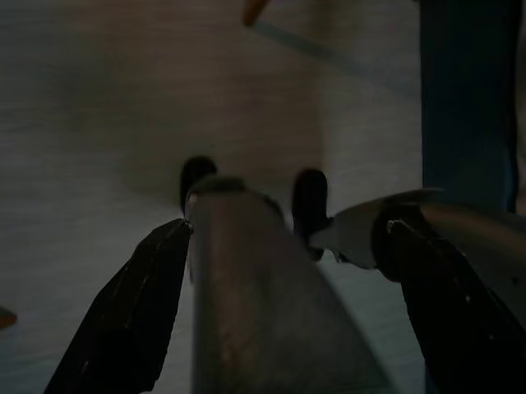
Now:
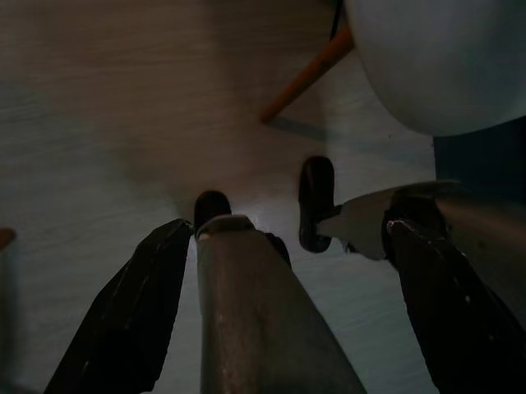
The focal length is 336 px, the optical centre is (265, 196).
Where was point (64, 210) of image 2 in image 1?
[21, 91]
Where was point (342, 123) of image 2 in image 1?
[328, 32]
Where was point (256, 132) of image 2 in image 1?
[237, 30]
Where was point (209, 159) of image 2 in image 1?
[186, 53]
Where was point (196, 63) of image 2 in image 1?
out of view
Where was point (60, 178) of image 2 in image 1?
[17, 54]
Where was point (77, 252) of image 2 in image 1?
[35, 140]
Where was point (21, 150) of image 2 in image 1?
out of view
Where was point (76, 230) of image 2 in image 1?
[34, 115]
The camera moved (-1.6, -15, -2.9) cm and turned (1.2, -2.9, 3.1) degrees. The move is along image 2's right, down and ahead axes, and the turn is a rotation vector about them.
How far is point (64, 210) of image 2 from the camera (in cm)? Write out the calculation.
Same point in image 1: (21, 91)
Lens distortion: small
With the camera's turn undone = (21, 91) rotated by (-1.2, 2.9, -3.1) degrees = (43, 114)
Shift in y = 114 - 210 = -96 px
Pixels from centre = 114 - 196 = -82 px
Depth = (focal length × move down - pixels from centre × move ahead) / shift = (336 × (-15) - (-82) × (-2.9)) / (-96) = (-5040 - 237.8) / (-96) = -5277.8 / (-96) = 55.0 cm
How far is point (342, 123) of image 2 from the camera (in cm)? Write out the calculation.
Same point in image 1: (328, 32)
Lens distortion: small
With the camera's turn undone = (328, 32) rotated by (-1.2, 2.9, -3.1) degrees = (336, 35)
Shift in y = 35 - 123 = -88 px
Pixels from centre = 35 - 196 = -161 px
Depth = (focal length × move down - pixels from centre × move ahead) / shift = (336 × (-15) - (-161) × (-2.9)) / (-88) = (-5040 - 466.9) / (-88) = -5506.9 / (-88) = 62.6 cm
